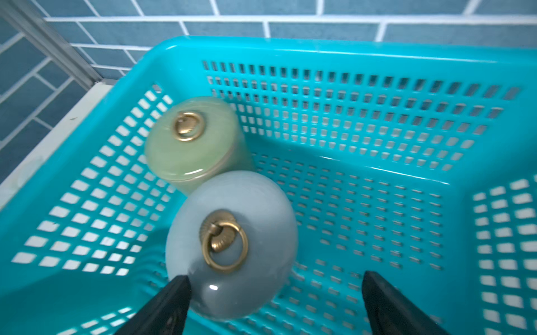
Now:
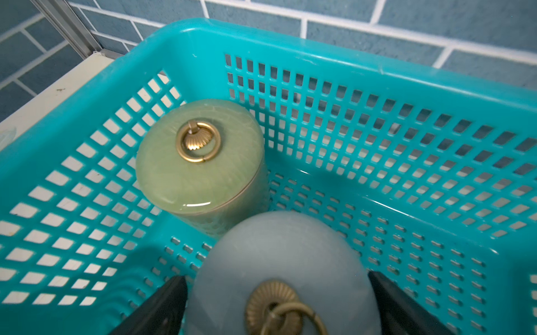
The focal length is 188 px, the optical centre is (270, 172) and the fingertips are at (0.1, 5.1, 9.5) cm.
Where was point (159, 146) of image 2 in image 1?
[160, 135]
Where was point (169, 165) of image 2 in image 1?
[168, 146]
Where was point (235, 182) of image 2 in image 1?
[218, 151]
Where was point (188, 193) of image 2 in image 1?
[184, 165]
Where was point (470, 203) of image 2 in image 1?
[416, 146]
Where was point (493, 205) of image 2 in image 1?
[432, 142]
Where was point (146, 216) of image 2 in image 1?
[158, 203]
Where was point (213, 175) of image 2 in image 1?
[201, 148]
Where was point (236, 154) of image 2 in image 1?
[216, 131]
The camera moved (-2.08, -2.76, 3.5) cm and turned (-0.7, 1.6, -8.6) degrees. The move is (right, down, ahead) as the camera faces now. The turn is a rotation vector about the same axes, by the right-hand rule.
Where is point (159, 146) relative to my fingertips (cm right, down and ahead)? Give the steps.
Same point in image 1: (160, 135)
Lens distortion: small
Corrected for the turn = (160, 135) rotated by (0.7, -1.6, 8.6) degrees = (160, 115)
Shift in y = 115 − 146 = -31 px
Pixels from centre = 115 − 172 = -57 px
Depth = (focal length × move down − pixels from centre × move ahead) / shift = (188 × (-2.76) − (-57) × 3.5) / (-31) = (-518.88 − (-199.5)) / (-31) = -319.38 / (-31) = 10.3 cm
Right of the camera = (x − centre x) × depth / focal length = (159 − 270) × 10.3 / 188 = -6.1 cm
Down from the camera = (y − centre y) × depth / focal length = (146 − 172) × 10.3 / 188 = -1.4 cm
Offset = (right, down, depth) − fingertips = (-6.1, -1.4, 10.3) − (0.1, 5.1, 9.5) = (-6.2, -6.5, 0.8) cm
Is that point where the fingertips would close? no
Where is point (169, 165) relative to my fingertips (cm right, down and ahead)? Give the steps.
Same point in image 1: (168, 146)
Lens distortion: small
Corrected for the turn = (168, 146) rotated by (0.7, -1.6, 8.6) degrees = (166, 128)
Shift in y = 128 − 165 = -37 px
Pixels from centre = 128 − 172 = -44 px
Depth = (focal length × move down − pixels from centre × move ahead) / shift = (188 × (-2.76) − (-44) × 3.5) / (-37) = (-518.88 − (-154)) / (-37) = -364.88 / (-37) = 9.9 cm
Right of the camera = (x − centre x) × depth / focal length = (169 − 270) × 9.9 / 188 = -5.3 cm
Down from the camera = (y − centre y) × depth / focal length = (165 − 172) × 9.9 / 188 = -0.4 cm
Offset = (right, down, depth) − fingertips = (-5.3, -0.4, 9.9) − (0.1, 5.1, 9.5) = (-5.4, -5.5, 0.4) cm
Is that point where the fingertips would close? no
